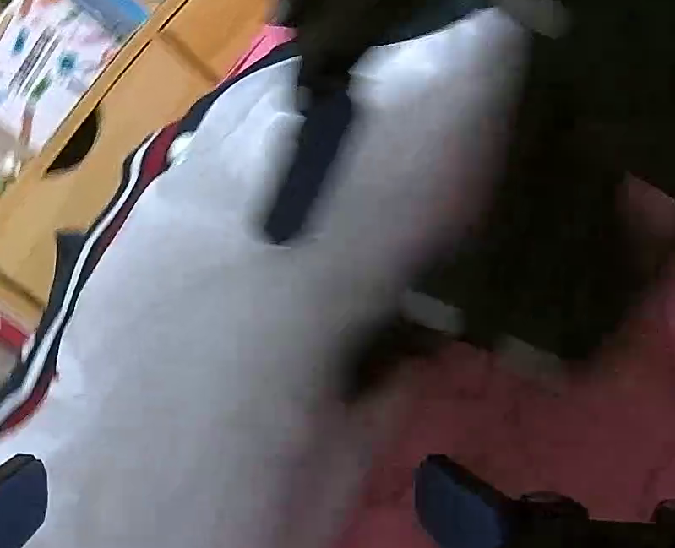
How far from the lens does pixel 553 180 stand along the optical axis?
9.6 centimetres

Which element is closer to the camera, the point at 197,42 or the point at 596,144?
the point at 596,144

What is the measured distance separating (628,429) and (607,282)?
53mm

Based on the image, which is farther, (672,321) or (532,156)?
(672,321)

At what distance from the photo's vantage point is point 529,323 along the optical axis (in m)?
0.106

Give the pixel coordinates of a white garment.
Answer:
(220, 306)

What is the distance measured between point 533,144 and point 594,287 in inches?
0.96

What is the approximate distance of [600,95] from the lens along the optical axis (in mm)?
86

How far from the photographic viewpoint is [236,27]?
527mm

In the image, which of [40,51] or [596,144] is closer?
[596,144]

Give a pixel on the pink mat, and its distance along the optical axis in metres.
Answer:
(659, 441), 0.121 metres

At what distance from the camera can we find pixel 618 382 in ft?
0.445

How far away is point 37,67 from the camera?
42.2 cm

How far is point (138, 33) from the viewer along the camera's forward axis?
47.4 cm

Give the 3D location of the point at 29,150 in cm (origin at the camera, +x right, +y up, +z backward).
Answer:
(-22.4, 9.5, -42.1)

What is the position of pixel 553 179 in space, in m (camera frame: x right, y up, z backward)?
(0.035, 0.015, -0.096)

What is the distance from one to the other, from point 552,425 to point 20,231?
1.272 feet

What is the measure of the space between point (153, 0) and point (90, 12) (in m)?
0.057

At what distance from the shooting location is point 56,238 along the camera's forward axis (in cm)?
42.1
